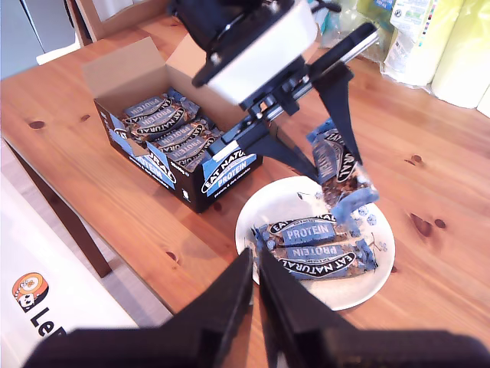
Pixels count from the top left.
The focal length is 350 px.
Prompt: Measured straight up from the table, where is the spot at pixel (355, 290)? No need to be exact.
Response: About 2 cm.

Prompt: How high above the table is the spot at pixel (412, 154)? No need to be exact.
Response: About 0 cm.

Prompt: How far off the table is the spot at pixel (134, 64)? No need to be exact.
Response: About 10 cm.

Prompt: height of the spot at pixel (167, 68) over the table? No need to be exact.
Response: About 8 cm.

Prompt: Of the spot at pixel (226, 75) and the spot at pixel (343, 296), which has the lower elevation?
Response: The spot at pixel (343, 296).

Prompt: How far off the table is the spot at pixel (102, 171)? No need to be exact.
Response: About 0 cm.

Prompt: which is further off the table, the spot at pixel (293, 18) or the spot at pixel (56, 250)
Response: The spot at pixel (293, 18).

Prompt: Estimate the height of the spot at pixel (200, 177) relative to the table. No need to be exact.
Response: About 7 cm.

